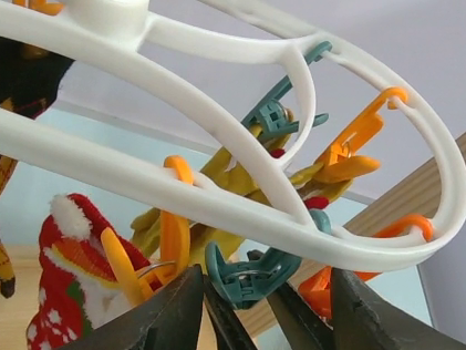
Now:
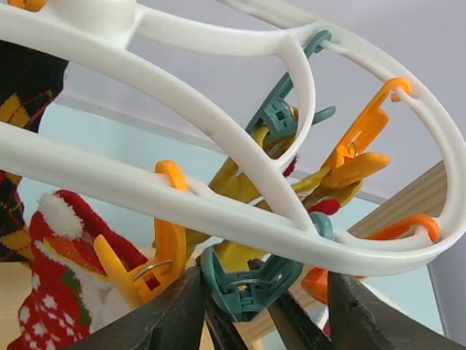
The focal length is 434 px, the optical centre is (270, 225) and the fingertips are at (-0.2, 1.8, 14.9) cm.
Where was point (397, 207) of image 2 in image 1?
[386, 206]
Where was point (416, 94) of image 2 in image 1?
[412, 104]
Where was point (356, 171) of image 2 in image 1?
[348, 171]
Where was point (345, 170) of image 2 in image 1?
[337, 169]
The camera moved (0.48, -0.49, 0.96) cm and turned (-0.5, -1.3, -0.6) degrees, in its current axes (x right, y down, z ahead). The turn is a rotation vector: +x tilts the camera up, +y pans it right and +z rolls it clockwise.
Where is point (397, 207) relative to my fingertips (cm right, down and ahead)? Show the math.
Same point in image 1: (386, 206)
Lens distortion: small
With the camera's turn undone = (386, 206) rotated by (0.5, 1.3, 0.6) degrees = (397, 203)
Shift in y = 203 - 207 = -4 px, too small to triangulate
Estimated depth ≈ 36.5 cm
Right of the camera = (x - centre x) · depth / focal length = (397 - 270) · 36.5 / 434 = 10.7 cm
Down from the camera = (y - centre y) · depth / focal length = (207 - 225) · 36.5 / 434 = -1.5 cm
Offset = (right, down, depth) - fingertips = (10.7, -1.5, 36.5) - (-0.2, 1.8, 14.9) = (10.9, -3.3, 21.6) cm
Between the fingers? no
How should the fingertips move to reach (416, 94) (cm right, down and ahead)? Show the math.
Same point in image 1: (412, 104)
Lens distortion: small
With the camera's turn undone = (412, 104) rotated by (0.5, 1.3, 0.6) degrees = (425, 101)
Shift in x = 425 - 416 = 9 px, too small to triangulate
Estimated depth ≈ 19.1 cm
Right of the camera = (x - centre x) · depth / focal length = (416 - 270) · 19.1 / 434 = 6.4 cm
Down from the camera = (y - centre y) · depth / focal length = (94 - 225) · 19.1 / 434 = -5.8 cm
Offset = (right, down, depth) - fingertips = (6.4, -5.8, 19.1) - (-0.2, 1.8, 14.9) = (6.6, -7.6, 4.2) cm
Between the fingers? no
